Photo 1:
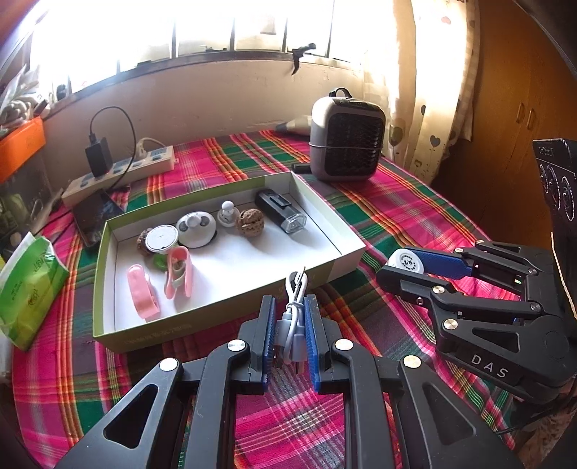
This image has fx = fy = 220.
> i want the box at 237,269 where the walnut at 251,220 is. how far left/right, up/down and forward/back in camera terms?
Right by 0.01 meters; up by 0.05 meters; forward by 0.01 meters
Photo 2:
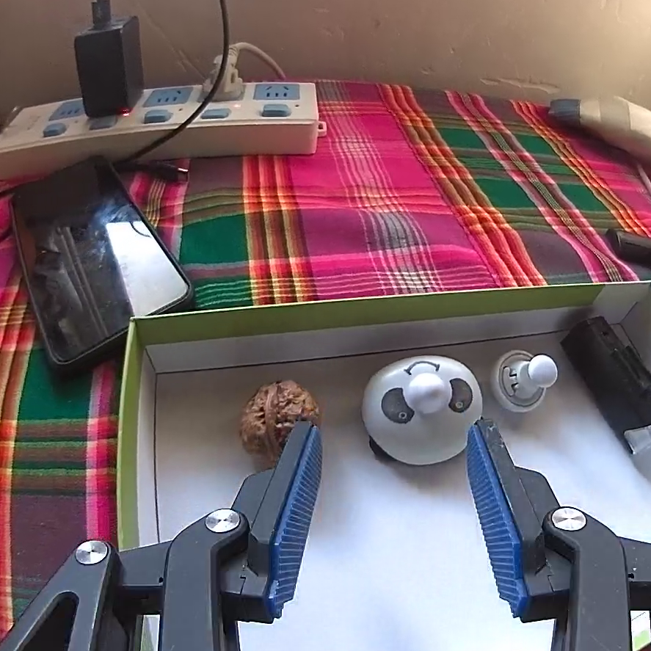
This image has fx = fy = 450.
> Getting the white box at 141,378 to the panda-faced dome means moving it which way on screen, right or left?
Right
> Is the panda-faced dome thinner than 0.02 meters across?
No
